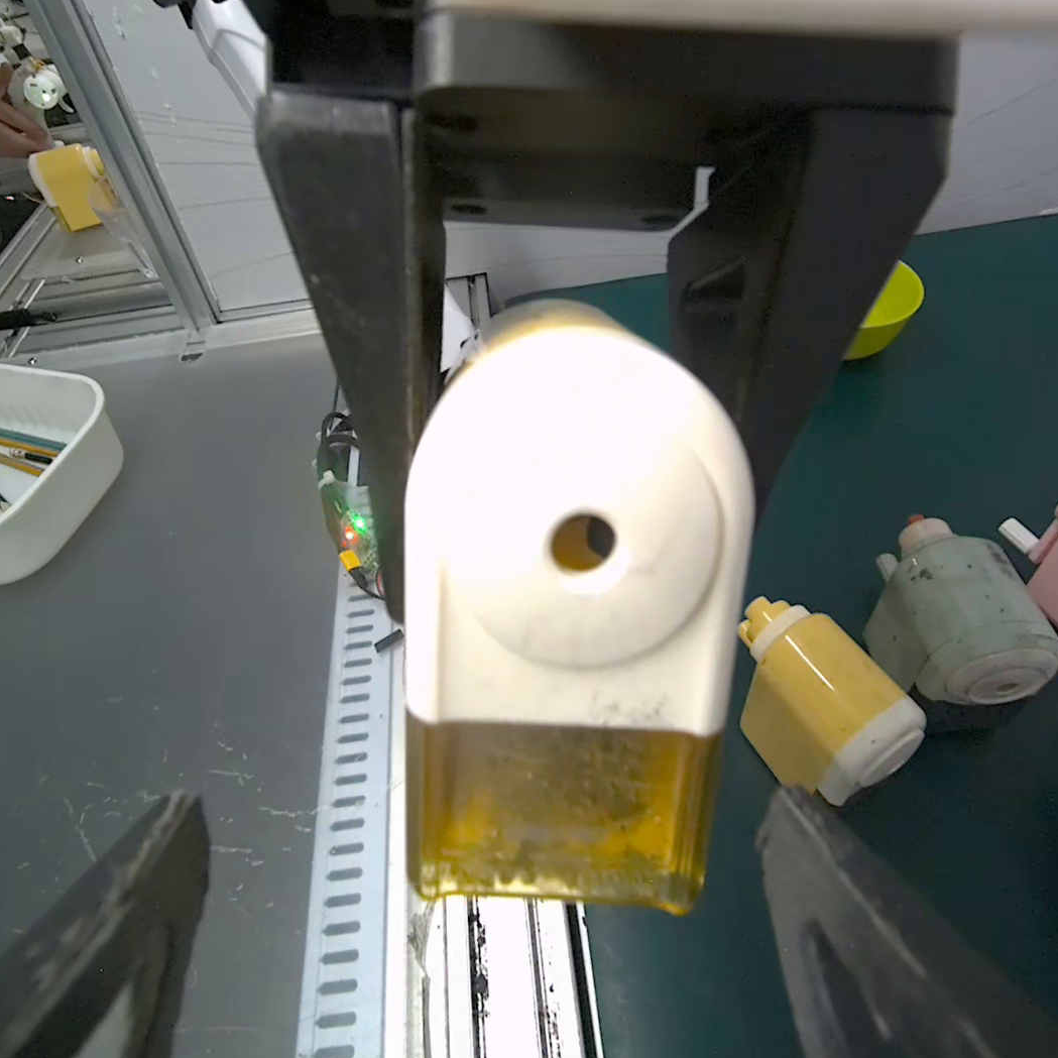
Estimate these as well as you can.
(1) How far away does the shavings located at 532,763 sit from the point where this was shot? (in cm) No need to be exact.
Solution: ~10 cm
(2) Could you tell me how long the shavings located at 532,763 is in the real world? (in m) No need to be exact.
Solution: ~0.04 m
